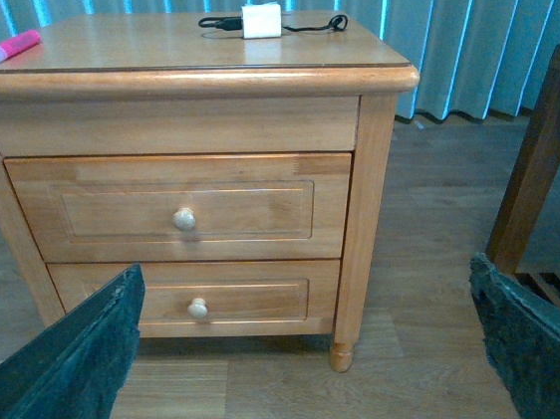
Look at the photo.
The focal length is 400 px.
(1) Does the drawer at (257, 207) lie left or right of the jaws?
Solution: Left
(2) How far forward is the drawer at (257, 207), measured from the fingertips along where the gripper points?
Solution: 30.5 centimetres
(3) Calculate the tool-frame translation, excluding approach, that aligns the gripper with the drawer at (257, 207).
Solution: Left by 2.1 centimetres / down by 18.0 centimetres
